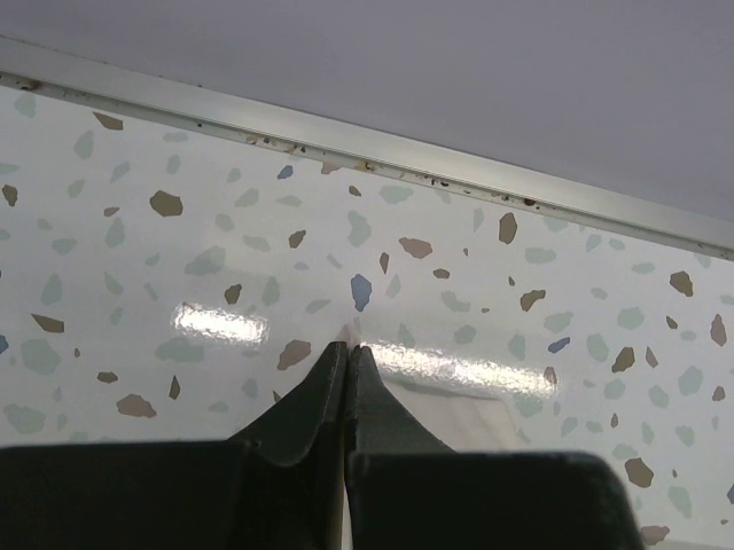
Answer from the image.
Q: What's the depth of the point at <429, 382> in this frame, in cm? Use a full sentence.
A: Seen from the camera, the point at <429, 382> lies at a depth of 26.7 centimeters.
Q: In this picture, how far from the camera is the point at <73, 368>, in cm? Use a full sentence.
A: The depth of the point at <73, 368> is 24.0 centimeters.
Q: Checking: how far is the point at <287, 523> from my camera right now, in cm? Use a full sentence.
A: The distance between the lens and the point at <287, 523> is 5.4 centimeters.
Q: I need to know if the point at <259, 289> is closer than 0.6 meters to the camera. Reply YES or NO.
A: YES
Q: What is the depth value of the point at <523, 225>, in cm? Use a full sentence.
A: Seen from the camera, the point at <523, 225> lies at a depth of 28.7 centimeters.
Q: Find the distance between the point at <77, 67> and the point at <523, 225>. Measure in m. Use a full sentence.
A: Measured in 3D, the distance from the point at <77, 67> to the point at <523, 225> is 0.286 meters.
